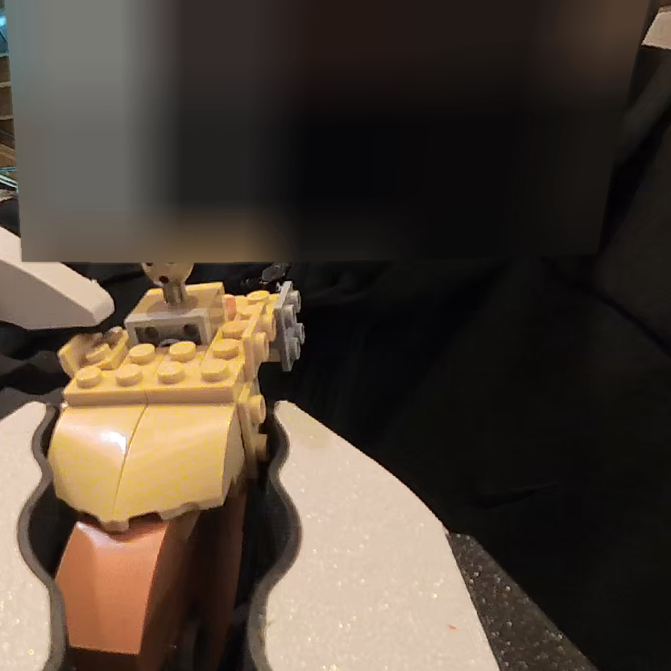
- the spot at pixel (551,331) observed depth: 30.3 centimeters
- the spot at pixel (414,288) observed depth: 31.9 centimeters
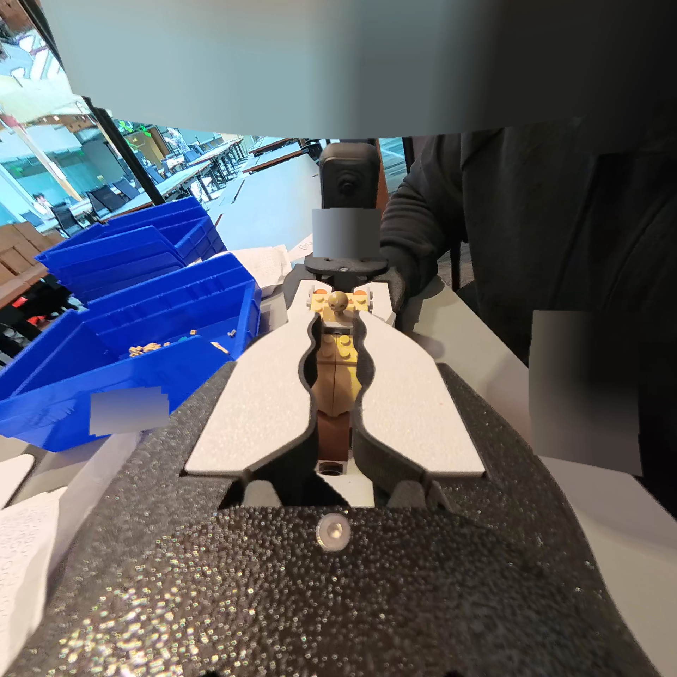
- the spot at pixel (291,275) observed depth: 23.4 centimeters
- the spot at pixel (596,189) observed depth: 17.0 centimeters
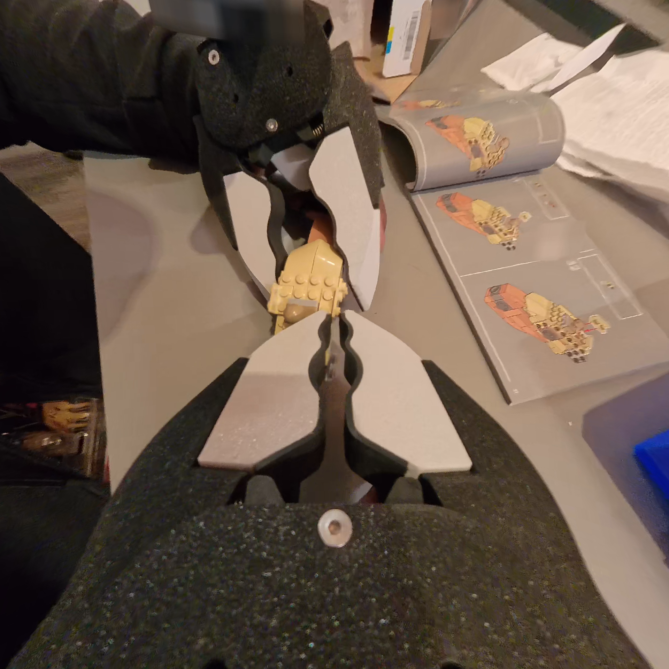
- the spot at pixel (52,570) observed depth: 14.4 centimeters
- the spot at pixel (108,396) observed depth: 17.6 centimeters
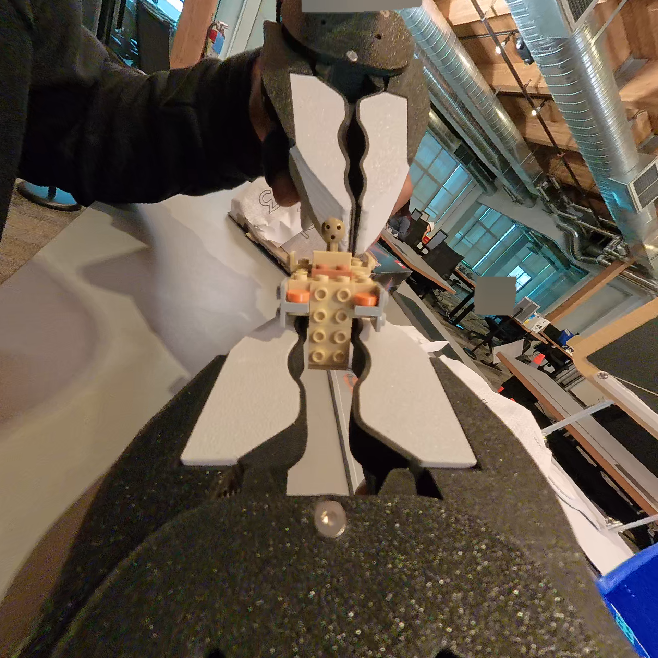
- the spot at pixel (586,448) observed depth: 124.3 centimeters
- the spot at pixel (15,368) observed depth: 14.9 centimeters
